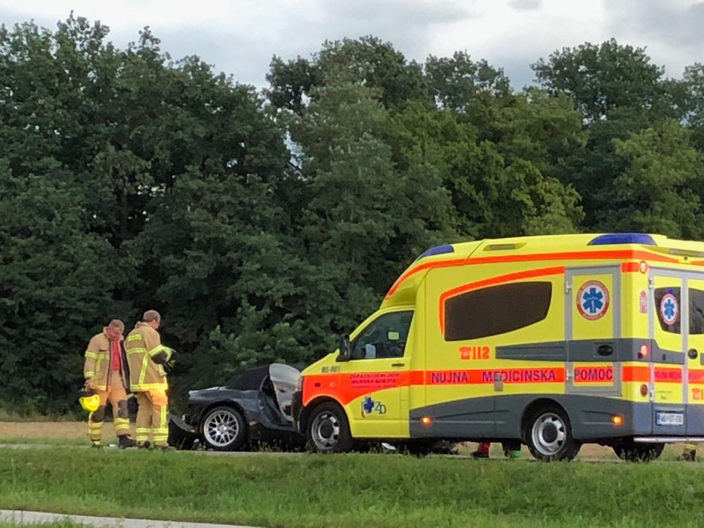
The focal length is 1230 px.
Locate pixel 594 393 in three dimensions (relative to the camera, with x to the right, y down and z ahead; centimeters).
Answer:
(270, 143, 1362)

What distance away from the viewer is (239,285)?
1672 inches

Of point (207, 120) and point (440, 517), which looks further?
point (207, 120)

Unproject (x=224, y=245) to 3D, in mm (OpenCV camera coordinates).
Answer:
(-4498, -641, 43375)

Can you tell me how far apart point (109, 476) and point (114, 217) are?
3318 cm

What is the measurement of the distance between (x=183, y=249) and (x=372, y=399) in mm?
30313

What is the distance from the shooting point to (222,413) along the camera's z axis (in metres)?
18.0

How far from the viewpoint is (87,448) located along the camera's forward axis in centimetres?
1656

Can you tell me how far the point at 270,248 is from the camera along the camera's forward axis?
42.8 meters

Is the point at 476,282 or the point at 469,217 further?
the point at 469,217

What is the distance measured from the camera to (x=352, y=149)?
44719 mm

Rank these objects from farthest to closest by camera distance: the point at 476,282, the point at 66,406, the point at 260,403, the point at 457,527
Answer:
the point at 66,406 → the point at 260,403 → the point at 476,282 → the point at 457,527

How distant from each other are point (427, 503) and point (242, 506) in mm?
1898

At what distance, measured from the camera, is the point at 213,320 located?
45344 millimetres

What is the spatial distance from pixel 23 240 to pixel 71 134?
515 cm

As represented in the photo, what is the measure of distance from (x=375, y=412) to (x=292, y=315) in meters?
27.5

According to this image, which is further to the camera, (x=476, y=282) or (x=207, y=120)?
(x=207, y=120)

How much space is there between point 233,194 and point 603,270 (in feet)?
104

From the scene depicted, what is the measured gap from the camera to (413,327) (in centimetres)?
1527

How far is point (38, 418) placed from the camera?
135 ft

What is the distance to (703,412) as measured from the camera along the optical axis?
1431cm

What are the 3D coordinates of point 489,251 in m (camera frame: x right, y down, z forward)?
(1.64, -0.15, 14.66)

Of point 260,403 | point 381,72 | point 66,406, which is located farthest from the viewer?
point 381,72
